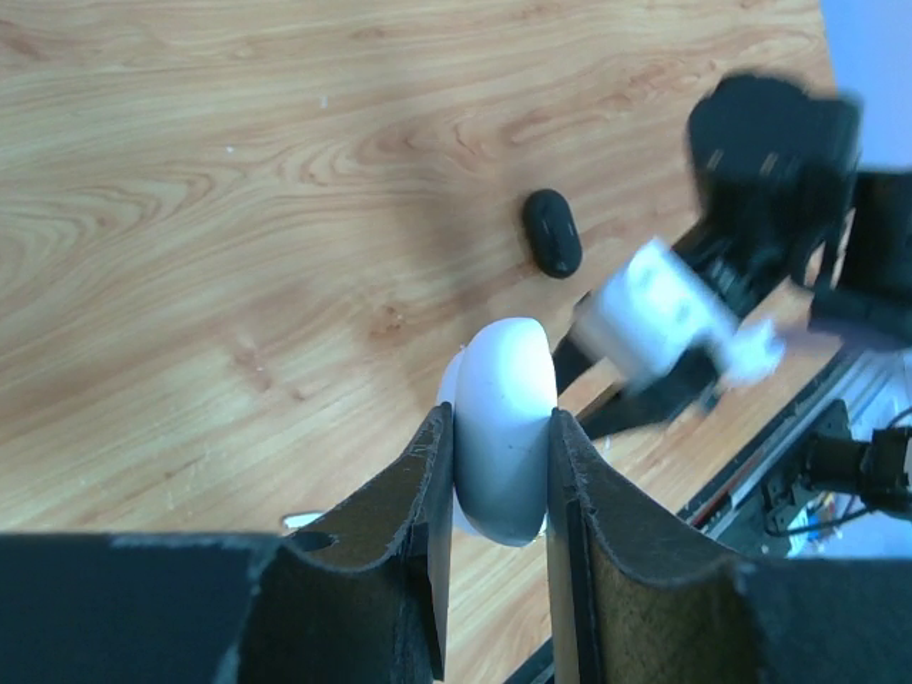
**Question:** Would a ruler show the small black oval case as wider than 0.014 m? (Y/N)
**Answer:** Y.

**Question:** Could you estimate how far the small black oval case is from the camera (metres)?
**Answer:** Around 0.442 m.

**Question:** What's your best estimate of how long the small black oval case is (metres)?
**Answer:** Around 0.065 m.

